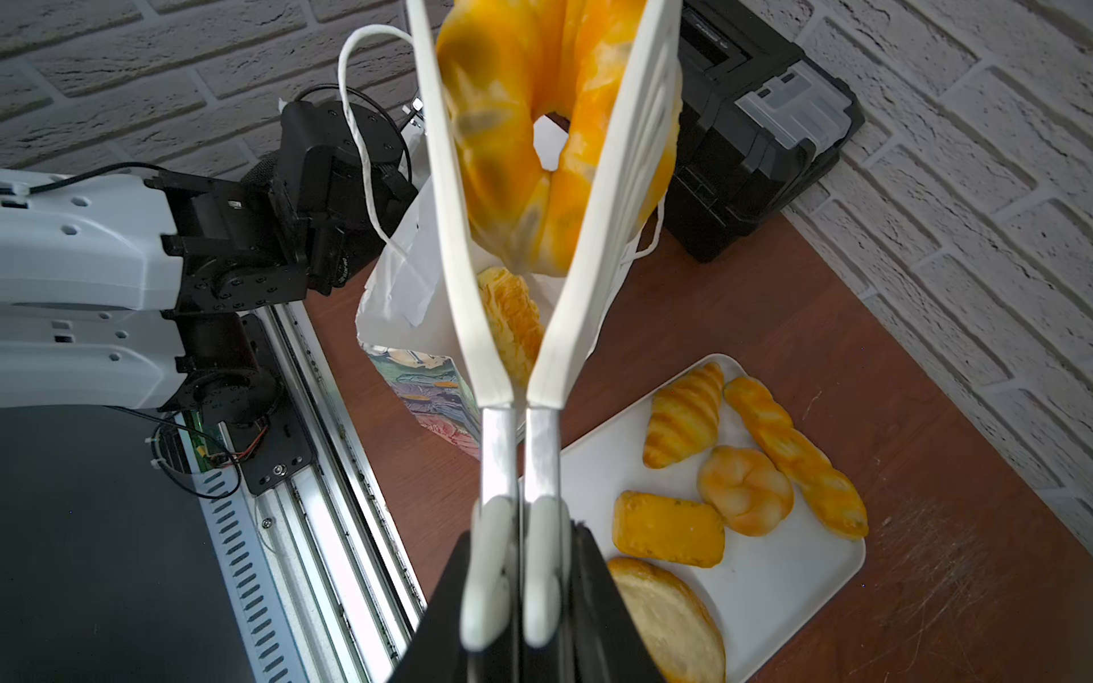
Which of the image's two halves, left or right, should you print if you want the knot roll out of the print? left
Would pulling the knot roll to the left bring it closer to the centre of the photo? yes
